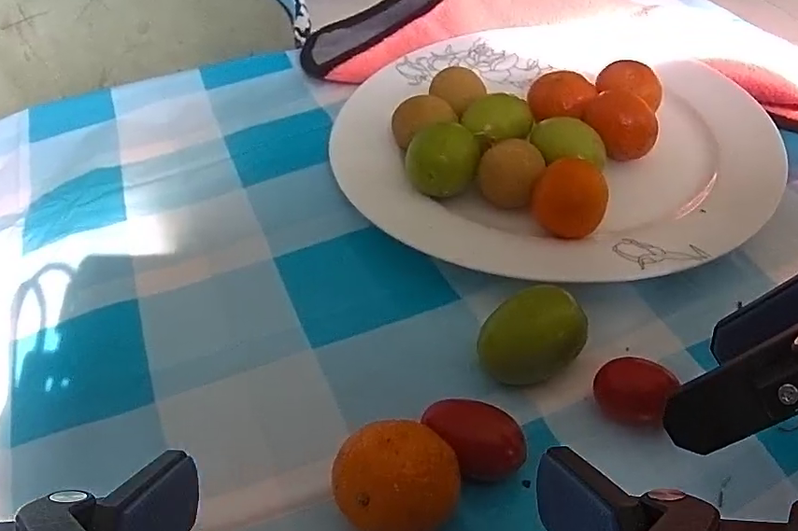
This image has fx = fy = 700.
Operator: Which direction, right or left, would a robot push the white plate at (734, 135) to get it to the red fruit at (477, 437)?
Robot: Left.
Operator: If the green fruit at (530, 334) marks the destination, how far should the white plate at (734, 135) travel left/right, up/down and forward/back as the camera sees it?
Robot: 12 cm to the left, then 8 cm down, then 8 cm back.
Operator: Which side is the red fruit at (477, 437) on compared to the pink towel at (603, 12) in the image, right or left?
Robot: Left.
Operator: With the camera as the reference point, is the white plate at (734, 135) farther or closer than the red fruit at (477, 437)?
Robot: Farther.
